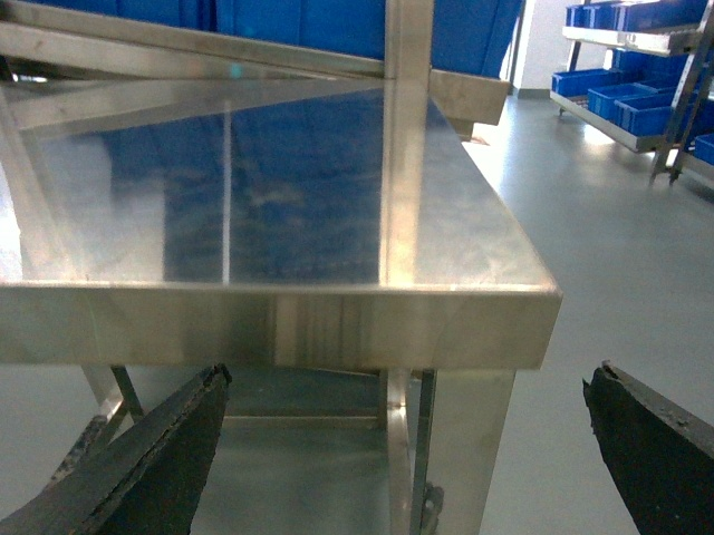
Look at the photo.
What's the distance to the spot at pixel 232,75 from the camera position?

~0.656 metres.

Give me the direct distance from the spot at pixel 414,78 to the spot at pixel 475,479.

~0.560 metres.

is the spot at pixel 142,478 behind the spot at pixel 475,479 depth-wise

No.

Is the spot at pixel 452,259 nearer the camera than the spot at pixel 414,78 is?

Yes.

